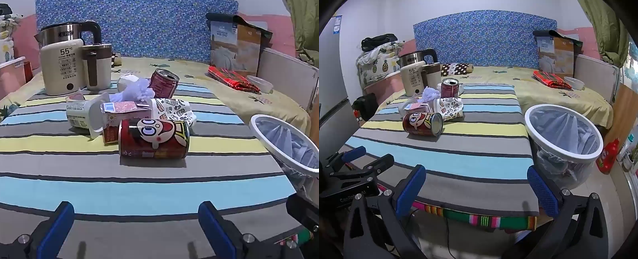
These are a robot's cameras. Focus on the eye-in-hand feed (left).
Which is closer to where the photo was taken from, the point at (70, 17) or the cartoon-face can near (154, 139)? cartoon-face can near (154, 139)
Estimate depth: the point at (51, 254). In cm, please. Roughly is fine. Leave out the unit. 6
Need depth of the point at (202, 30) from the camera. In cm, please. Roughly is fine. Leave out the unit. 142
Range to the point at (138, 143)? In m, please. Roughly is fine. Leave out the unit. 0.19
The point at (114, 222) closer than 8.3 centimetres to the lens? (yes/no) No.
